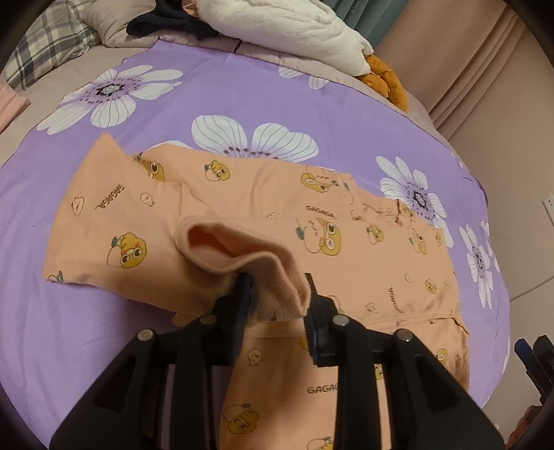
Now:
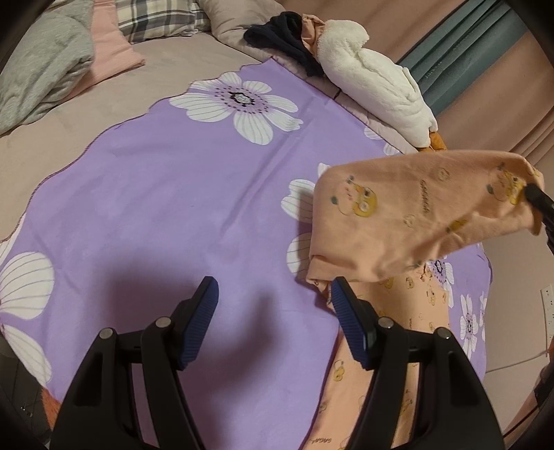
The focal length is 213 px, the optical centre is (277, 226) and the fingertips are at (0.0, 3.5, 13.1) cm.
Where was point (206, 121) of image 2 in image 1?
[62, 130]
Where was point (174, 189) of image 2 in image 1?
[21, 216]
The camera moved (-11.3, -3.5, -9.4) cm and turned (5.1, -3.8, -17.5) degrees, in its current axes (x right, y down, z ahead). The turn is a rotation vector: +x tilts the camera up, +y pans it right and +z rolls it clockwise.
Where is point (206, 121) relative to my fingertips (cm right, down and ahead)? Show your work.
In image 1: (62, 130)
Lens distortion: too large to triangulate
Depth by eye: about 26.0 cm
Right of the camera: about -10.0 cm
Down from the camera: about -14.7 cm
From the fingertips = (right, down, depth) - fingertips = (-10.0, -14.7, 26.0) - (0.0, 3.5, 13.1) = (-10.0, -18.2, 12.9) cm
Between the fingers? no
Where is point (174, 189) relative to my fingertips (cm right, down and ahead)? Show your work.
In image 1: (21, 216)
Lens distortion: too large to triangulate
Depth by eye: about 19.2 cm
Right of the camera: about -10.2 cm
Down from the camera: about -3.7 cm
From the fingertips = (right, down, depth) - fingertips = (-10.2, -3.7, 19.2) - (0.0, 3.5, 13.1) = (-10.2, -7.2, 6.1) cm
Between the fingers? no
